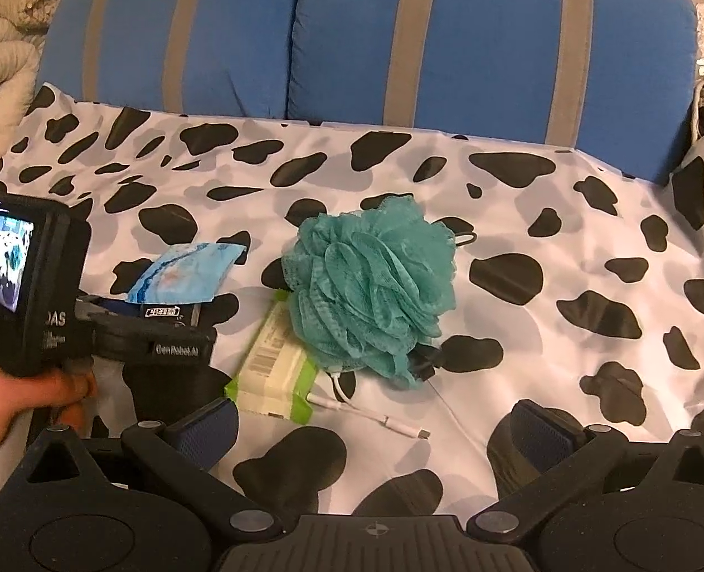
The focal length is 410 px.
the point at column 156, row 379 camera range	29.2 centimeters
the point at column 691, row 114 camera range	38.6 centimeters
the point at column 607, row 90 camera range	42.1 centimeters
the point at column 534, row 139 camera range	48.9 centimeters
the point at column 505, row 312 camera range	33.1 centimeters
the point at column 314, row 446 camera range	25.2 centimeters
